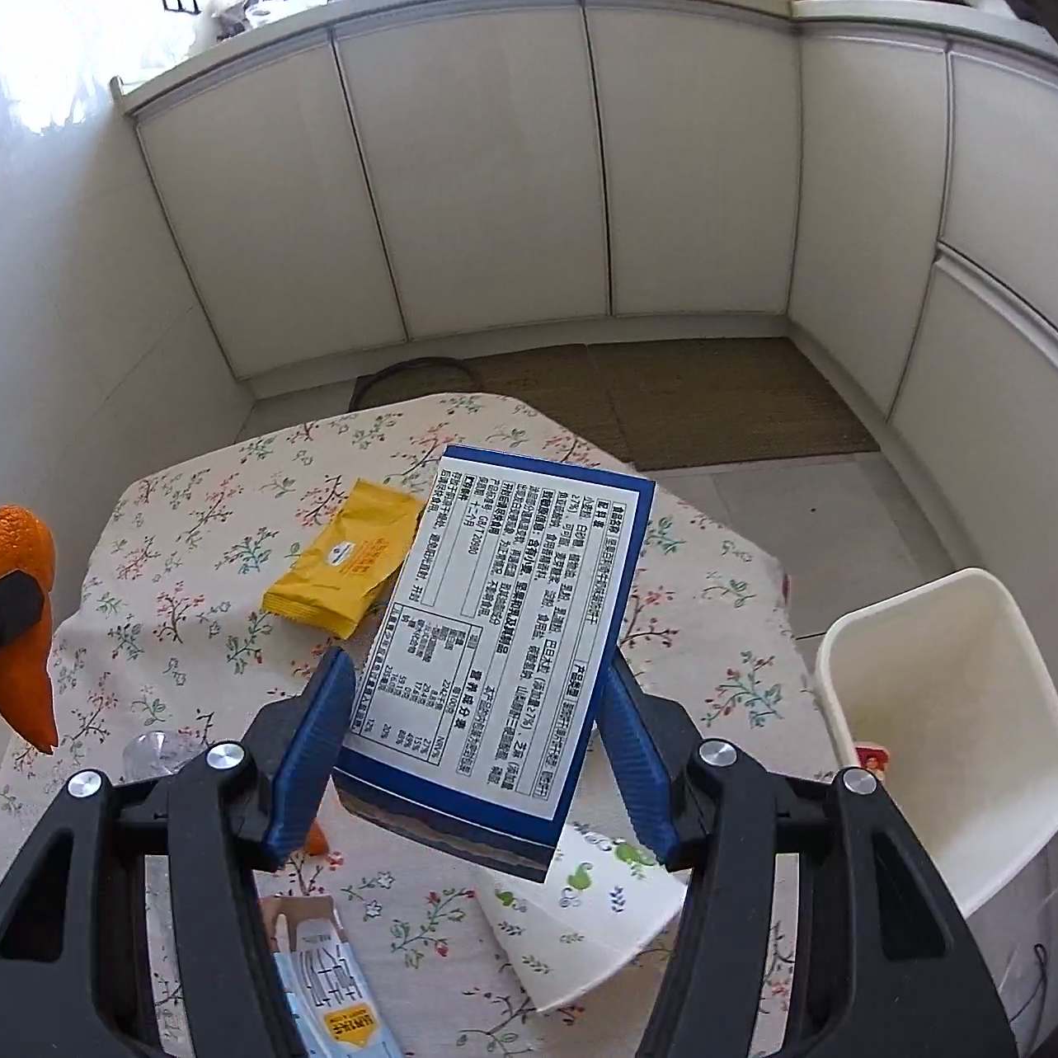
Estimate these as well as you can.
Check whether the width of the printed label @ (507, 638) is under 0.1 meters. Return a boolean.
True

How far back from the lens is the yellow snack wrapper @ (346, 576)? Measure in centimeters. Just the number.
32.0

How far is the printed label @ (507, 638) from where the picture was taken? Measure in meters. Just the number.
0.112

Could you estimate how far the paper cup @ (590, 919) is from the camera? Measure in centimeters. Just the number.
15.8

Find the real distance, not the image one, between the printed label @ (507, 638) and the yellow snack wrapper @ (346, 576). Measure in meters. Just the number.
0.227

